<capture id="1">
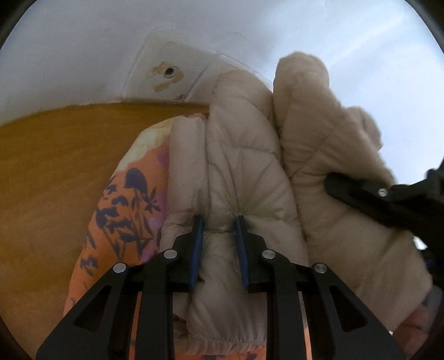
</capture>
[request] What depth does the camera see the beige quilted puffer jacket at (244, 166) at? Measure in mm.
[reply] About 130 millimetres.
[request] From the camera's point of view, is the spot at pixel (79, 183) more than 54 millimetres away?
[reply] yes
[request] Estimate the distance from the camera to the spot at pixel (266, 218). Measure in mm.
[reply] 119 millimetres or so.
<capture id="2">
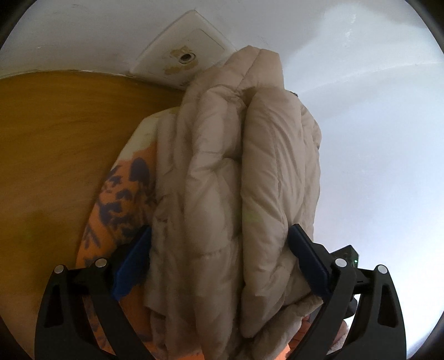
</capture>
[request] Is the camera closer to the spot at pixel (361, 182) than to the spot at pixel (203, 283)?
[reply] no
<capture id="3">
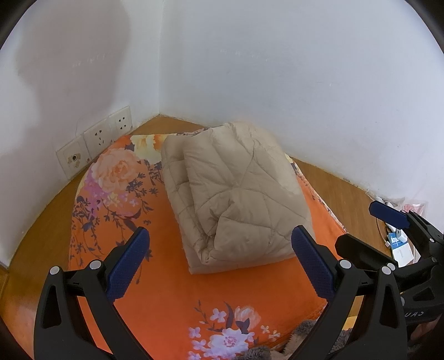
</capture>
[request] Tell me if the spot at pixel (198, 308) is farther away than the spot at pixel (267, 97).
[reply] no
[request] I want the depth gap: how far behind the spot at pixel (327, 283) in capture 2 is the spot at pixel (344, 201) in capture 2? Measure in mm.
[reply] It's 392 millimetres deeper.
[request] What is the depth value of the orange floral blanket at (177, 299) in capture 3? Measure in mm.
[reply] 132 millimetres from the camera.
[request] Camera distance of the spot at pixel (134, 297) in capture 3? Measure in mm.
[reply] Roughly 124 millimetres.
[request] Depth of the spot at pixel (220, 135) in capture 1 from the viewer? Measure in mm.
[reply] About 135 millimetres from the camera.
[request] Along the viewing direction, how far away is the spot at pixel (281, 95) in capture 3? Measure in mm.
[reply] It's 383 millimetres away.
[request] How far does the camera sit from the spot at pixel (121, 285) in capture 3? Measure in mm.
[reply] Maybe 61 millimetres.
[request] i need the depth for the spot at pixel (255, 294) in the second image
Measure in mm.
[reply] Its depth is about 73 millimetres.
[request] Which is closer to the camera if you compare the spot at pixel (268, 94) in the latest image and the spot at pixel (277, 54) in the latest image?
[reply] Pretty sure it's the spot at pixel (277, 54) in the latest image.
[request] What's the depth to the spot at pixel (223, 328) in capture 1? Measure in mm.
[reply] I'd estimate 67 millimetres.
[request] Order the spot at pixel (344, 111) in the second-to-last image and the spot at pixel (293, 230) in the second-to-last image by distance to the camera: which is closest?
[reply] The spot at pixel (293, 230) in the second-to-last image, it seems.
